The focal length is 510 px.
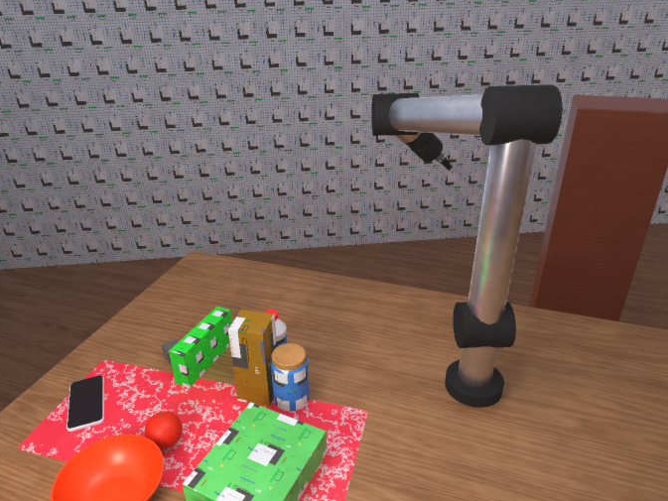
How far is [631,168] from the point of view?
192.2 cm

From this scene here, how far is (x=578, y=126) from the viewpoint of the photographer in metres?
1.912

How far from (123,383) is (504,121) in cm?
95.0

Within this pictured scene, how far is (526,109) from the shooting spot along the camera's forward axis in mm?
776

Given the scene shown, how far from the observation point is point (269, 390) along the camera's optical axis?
3.461 ft

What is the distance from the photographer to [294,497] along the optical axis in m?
0.858

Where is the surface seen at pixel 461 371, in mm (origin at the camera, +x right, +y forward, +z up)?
(266, 1080, -254)

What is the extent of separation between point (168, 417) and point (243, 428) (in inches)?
5.87

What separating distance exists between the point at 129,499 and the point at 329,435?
1.228 ft

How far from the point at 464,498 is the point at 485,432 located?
162 millimetres

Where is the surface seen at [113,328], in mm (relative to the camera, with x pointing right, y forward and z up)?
(-572, 1308, -204)

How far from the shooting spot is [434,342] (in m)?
1.250

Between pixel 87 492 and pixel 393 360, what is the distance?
67.1 cm

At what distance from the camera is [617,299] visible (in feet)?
7.127

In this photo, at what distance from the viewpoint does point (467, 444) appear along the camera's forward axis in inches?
38.72

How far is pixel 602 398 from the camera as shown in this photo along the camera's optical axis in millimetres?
1088

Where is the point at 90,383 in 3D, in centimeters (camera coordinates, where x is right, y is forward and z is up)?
(-54.2, 112.1, -29.6)

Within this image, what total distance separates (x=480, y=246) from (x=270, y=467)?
53.5 cm
